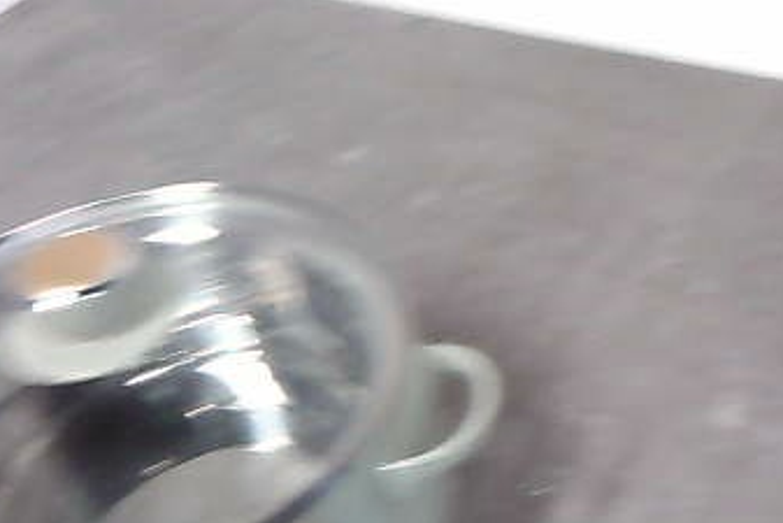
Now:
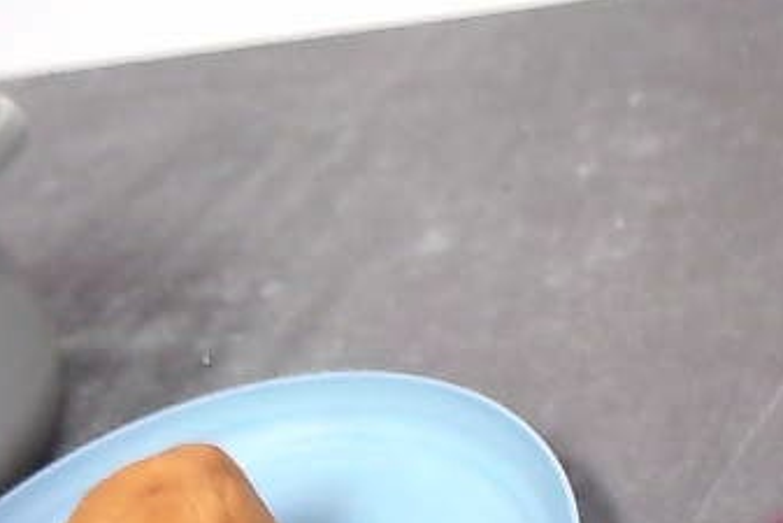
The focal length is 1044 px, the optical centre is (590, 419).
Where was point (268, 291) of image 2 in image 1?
[592, 423]
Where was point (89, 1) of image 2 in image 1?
out of view
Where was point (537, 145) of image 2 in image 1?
out of view
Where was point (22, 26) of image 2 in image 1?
out of view
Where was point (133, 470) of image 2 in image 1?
out of view
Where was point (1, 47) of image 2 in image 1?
out of view
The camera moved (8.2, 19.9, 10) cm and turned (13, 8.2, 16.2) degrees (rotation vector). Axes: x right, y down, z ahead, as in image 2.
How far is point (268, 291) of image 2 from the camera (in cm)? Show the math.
Match in image 1: (592, 423)
Lens distortion: small
Corrected for the turn = (592, 423) rotated by (-13, -8.2, -16.2) degrees = (476, 684)
Parallax in y = 684 - 291 = 393 px
Pixels from centre = 684 - 419 = 265 px
Depth = (focal length * move down - pixels from centre * move ahead) / parallax = (1044 * 19.9 - 265 * 10) / 393 = (20775.6 - 2650) / 393 = 18125.6 / 393 = 46.1 cm
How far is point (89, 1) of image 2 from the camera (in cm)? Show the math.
Match in image 1: out of view, so can't triangulate
Depth by eye ~ 78.8 cm
